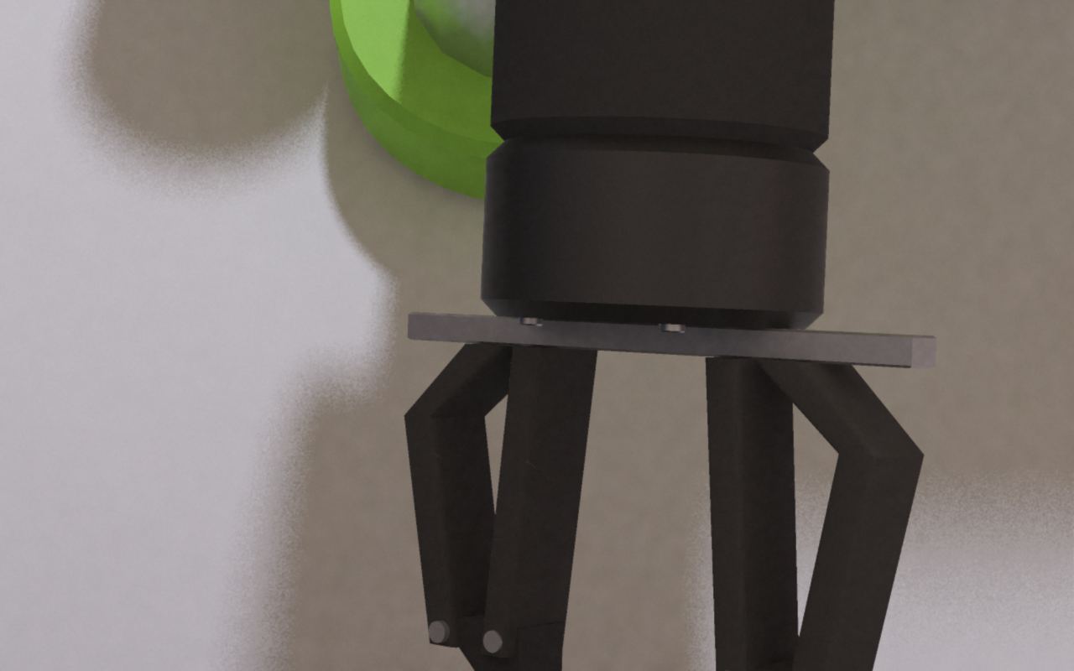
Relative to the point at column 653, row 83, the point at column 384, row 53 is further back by 11.7 inches.
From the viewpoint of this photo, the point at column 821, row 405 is 14.6 inches away.
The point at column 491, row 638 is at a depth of 16.4 inches.
